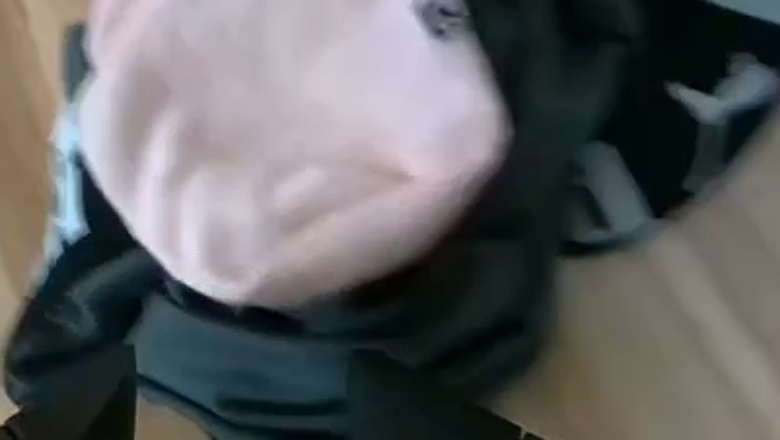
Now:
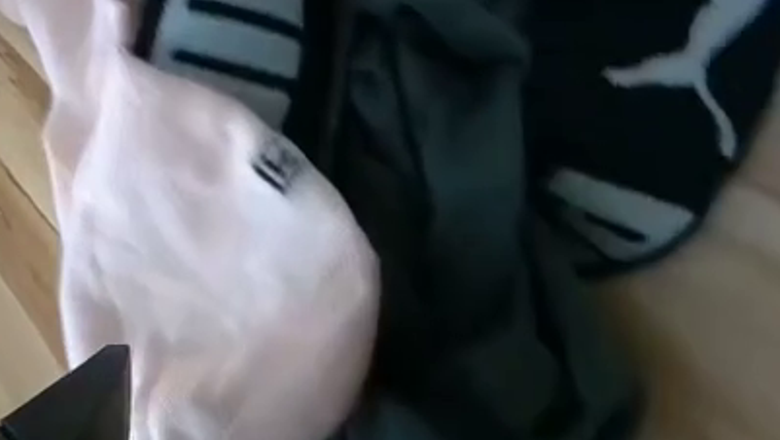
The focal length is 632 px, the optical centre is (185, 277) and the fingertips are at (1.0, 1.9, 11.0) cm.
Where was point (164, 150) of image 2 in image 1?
out of view
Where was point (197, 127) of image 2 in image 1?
out of view
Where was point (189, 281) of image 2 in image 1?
[265, 88]
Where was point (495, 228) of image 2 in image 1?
[557, 157]
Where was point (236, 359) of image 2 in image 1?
[312, 177]
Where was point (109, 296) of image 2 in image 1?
[168, 70]
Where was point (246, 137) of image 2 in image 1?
out of view
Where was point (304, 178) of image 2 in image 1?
[463, 34]
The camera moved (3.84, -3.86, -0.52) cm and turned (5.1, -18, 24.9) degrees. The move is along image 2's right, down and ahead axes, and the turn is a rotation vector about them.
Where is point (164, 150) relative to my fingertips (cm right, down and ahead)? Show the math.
In image 1: out of view, so can't triangulate
Depth ~ 11.0 cm
Right of the camera = (x - centre x) * depth / focal length = (164 - 185) * 11.0 / 632 = -0.4 cm
Down from the camera = (y - centre y) * depth / focal length = (150 - 277) * 11.0 / 632 = -2.2 cm
Offset = (right, down, depth) - fingertips = (-0.4, -2.2, 11.0) - (1.0, 1.9, 11.0) = (-1.4, -4.1, 0.0) cm
Would closing now pinch that exact spot? no
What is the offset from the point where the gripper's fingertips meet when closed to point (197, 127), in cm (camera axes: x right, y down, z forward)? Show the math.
In image 1: out of view, so can't triangulate
Depth ~ 10.7 cm
Right of the camera = (x - centre x) * depth / focal length = (197 - 185) * 10.7 / 632 = 0.2 cm
Down from the camera = (y - centre y) * depth / focal length = (127 - 277) * 10.7 / 632 = -2.5 cm
Offset = (right, down, depth) - fingertips = (0.2, -2.5, 10.7) - (1.0, 1.9, 11.0) = (-0.8, -4.4, -0.3) cm
Would closing now pinch that exact spot? no
